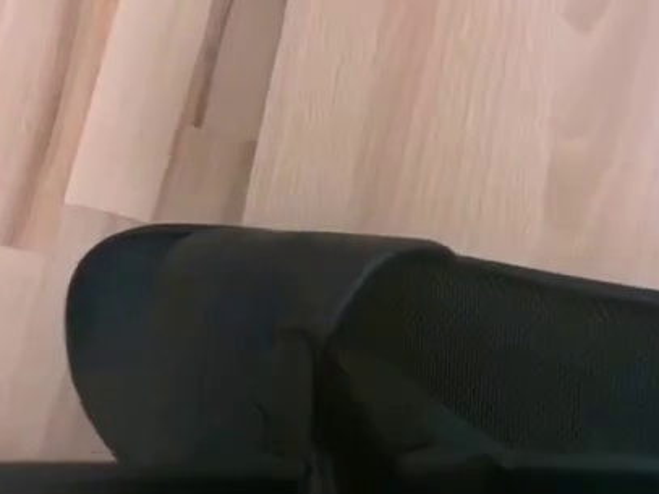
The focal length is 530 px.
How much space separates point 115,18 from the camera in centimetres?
23.7

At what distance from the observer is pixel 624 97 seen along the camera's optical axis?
0.929 ft

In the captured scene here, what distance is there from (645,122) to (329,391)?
0.270 meters

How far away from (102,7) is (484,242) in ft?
0.700

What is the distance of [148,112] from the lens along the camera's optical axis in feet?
0.777

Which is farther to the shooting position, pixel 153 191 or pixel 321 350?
pixel 153 191

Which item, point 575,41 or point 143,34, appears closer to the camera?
point 143,34

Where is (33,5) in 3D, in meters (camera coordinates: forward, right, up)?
(0.229, -0.137, 0.112)

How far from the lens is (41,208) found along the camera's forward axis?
0.728ft

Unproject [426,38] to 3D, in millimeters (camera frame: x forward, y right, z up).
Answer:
(260, 46, 100)

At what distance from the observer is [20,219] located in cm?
21.9

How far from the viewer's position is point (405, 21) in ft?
0.853

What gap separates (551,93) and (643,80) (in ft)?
0.172

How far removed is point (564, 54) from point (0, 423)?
0.316 m

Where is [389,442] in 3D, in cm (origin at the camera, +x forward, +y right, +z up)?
(6.3, 0.7, -2.3)

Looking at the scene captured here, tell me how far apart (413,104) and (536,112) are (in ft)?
0.209

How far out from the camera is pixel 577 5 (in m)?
0.280

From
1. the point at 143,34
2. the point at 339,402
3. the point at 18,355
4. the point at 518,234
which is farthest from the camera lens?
the point at 518,234

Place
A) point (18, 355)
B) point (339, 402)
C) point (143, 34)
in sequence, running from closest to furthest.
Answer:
point (339, 402) → point (18, 355) → point (143, 34)

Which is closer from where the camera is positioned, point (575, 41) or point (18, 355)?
point (18, 355)

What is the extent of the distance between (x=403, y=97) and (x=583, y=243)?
0.115m

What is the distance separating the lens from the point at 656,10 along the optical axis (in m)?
0.291

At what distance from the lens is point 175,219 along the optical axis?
0.769ft
